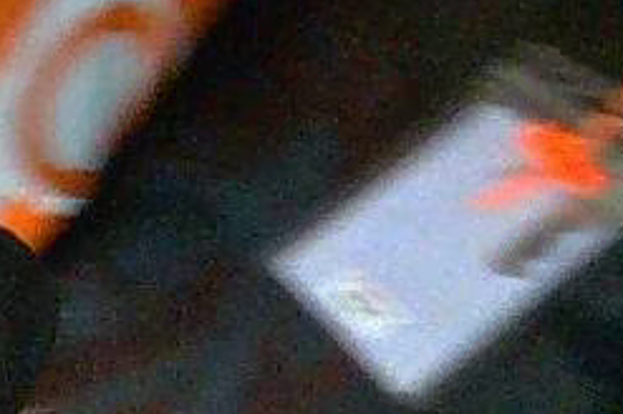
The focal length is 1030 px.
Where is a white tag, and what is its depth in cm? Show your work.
Position in the image: (399, 273)
Edges: (381, 175), (506, 323)
Apparent size = sqrt((506 - 381)^2 + (323 - 175)^2) = 194 px
Actual size: about 4.8 cm
Depth = focal length * actual size / apparent size = 1030 * 4.8 / 194 = 25.5 cm
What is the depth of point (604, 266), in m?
0.233
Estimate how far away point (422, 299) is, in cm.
23.5
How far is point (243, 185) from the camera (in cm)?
26.4
